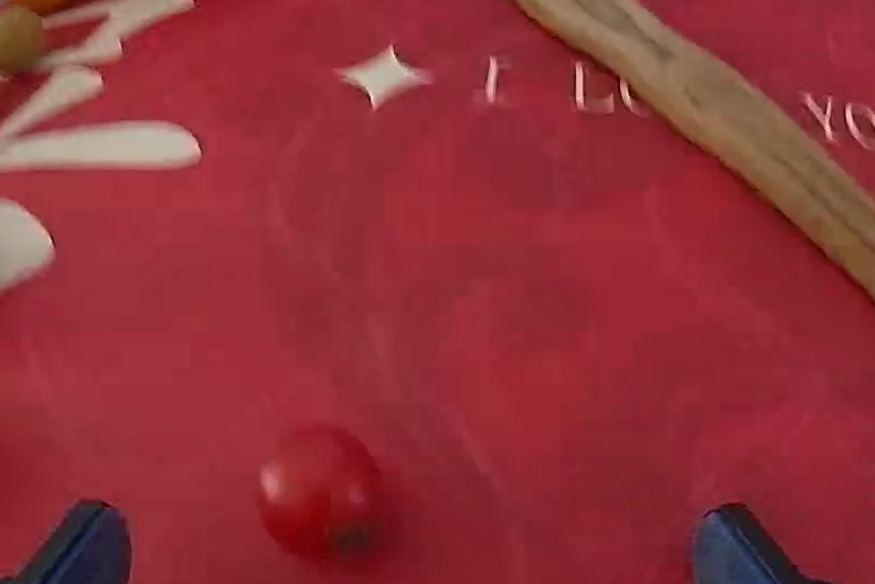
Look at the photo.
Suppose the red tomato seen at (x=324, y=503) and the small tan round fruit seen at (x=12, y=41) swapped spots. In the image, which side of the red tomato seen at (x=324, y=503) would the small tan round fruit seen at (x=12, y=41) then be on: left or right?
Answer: right
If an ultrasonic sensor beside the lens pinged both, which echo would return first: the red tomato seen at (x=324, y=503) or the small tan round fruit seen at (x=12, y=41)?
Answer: the red tomato
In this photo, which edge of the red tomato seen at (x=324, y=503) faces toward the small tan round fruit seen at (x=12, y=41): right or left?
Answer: left
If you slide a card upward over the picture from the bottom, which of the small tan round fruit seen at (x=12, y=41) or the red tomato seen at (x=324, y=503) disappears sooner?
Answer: the red tomato
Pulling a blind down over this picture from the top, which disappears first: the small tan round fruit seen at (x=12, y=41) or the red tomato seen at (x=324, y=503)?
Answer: the small tan round fruit
